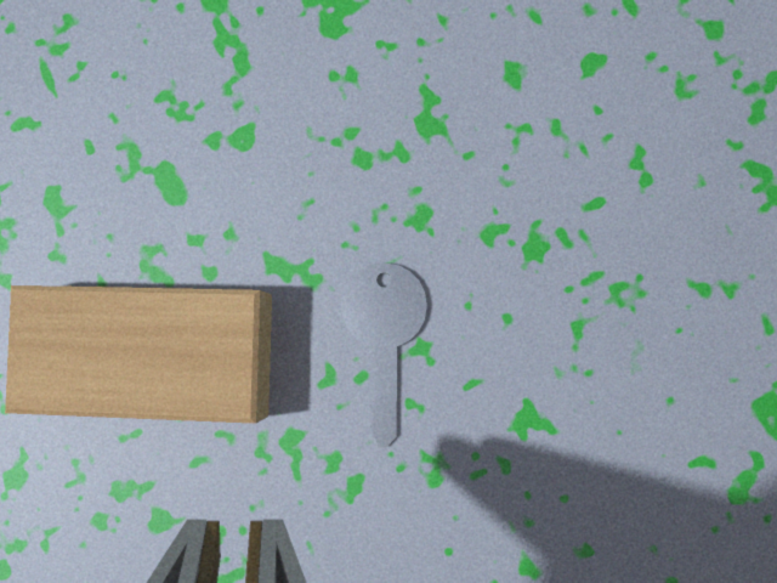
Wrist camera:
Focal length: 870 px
**Question:** Does the direction the gripper faces take it within 21 millimetres of the key at (384, 332)?
**Answer:** no

**Question:** I need to point straight at the block at (140, 352). How much left/right, how much up/down? Tell me briefly.
**Answer:** Shift 29 millimetres to the left and 7 millimetres up.

**Question:** how far r the fingers from the point at (18, 250)
Tell me briefly.
**Answer:** roughly 132 millimetres

**Question:** Range to the block at (140, 352)? Tell me briefly.
**Answer:** About 222 millimetres from the camera.

**Question:** What's the approach distance from the fingertips to the key at (384, 332)? Tell me briefly.
**Answer:** That'd be 86 millimetres.

**Question:** With a tolerance of 10 millimetres, is the gripper pointed at the point at (247, 439)?
**Answer:** no

